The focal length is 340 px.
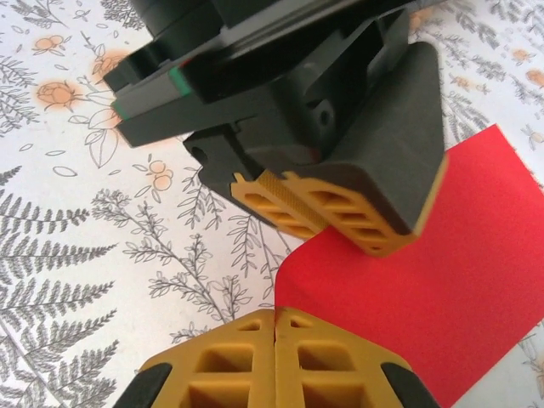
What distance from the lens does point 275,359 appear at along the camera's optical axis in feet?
0.21

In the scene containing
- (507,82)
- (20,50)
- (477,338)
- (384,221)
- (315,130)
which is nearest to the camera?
(315,130)

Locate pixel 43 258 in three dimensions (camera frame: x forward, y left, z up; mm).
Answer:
(151, 104, -25)

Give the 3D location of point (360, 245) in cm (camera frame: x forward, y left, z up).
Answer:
(11.3, -3.0, -1.4)

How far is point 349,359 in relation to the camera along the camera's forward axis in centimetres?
6.7

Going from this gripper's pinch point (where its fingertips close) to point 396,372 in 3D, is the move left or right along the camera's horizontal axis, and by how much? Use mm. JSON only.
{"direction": "right", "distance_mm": 22}

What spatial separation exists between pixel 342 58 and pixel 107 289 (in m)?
0.14

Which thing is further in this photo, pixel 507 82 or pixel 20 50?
pixel 507 82

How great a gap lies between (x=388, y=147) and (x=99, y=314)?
0.447 ft

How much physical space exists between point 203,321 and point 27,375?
0.228ft

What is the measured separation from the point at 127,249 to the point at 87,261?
18 millimetres

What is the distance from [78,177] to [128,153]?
28mm

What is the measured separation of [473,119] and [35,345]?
27.9 centimetres

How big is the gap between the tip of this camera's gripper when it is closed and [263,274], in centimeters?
6.8

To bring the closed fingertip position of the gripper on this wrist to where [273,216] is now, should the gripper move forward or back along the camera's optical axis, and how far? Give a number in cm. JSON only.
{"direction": "forward", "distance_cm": 2.3}

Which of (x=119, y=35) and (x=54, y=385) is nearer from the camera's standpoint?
(x=54, y=385)

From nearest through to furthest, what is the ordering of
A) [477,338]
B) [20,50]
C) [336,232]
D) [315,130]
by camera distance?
1. [315,130]
2. [336,232]
3. [477,338]
4. [20,50]

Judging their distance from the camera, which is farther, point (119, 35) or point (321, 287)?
point (119, 35)

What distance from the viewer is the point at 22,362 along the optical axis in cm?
13.2

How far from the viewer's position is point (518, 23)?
29.5cm

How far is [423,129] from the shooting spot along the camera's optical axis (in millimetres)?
88

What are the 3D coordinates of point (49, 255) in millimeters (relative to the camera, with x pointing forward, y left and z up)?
(153, 102, -24)

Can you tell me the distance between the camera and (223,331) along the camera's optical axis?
0.252 feet

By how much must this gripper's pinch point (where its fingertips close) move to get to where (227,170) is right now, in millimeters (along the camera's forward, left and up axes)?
(4, 14, 44)

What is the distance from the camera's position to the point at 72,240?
15.7 centimetres

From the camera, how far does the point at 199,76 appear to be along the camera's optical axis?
7.1 cm

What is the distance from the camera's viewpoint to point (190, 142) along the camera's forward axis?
9.7cm
